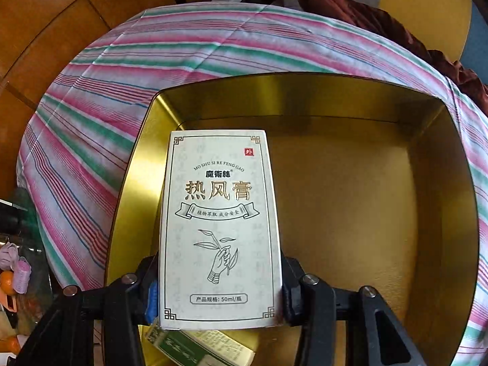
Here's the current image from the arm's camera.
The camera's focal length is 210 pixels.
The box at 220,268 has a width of 0.051 m.
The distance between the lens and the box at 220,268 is 0.079 m.
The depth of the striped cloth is 0.269 m.
